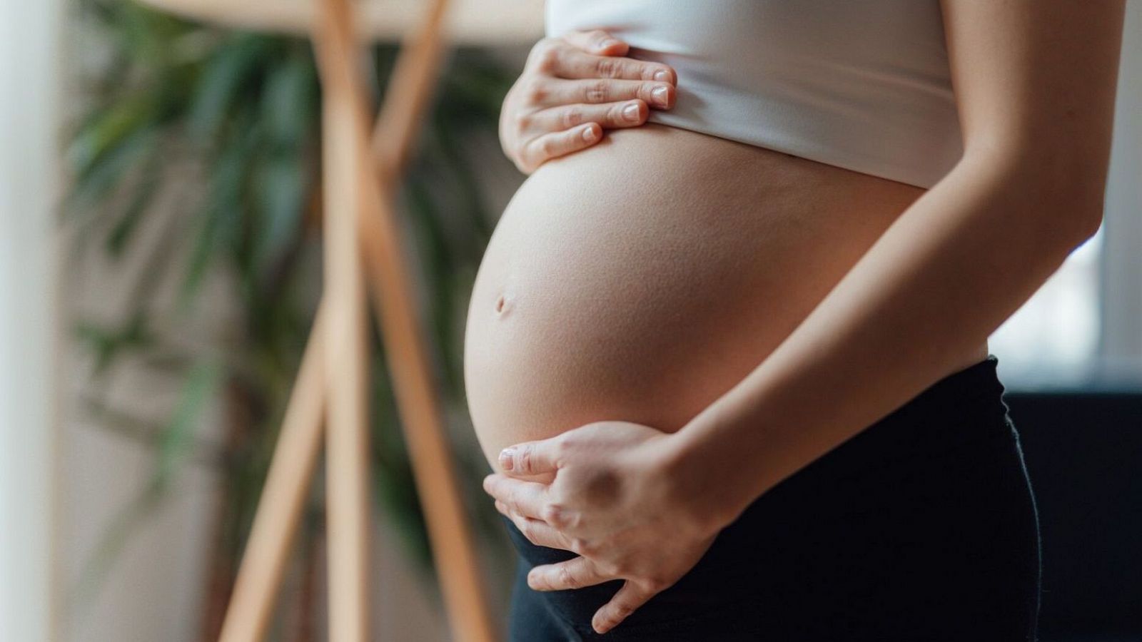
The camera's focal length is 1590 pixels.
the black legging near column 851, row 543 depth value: 79 cm
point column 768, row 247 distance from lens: 81 cm
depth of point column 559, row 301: 86 cm
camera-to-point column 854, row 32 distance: 82 cm
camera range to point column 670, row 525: 75 cm
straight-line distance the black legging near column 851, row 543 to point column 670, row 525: 10 cm
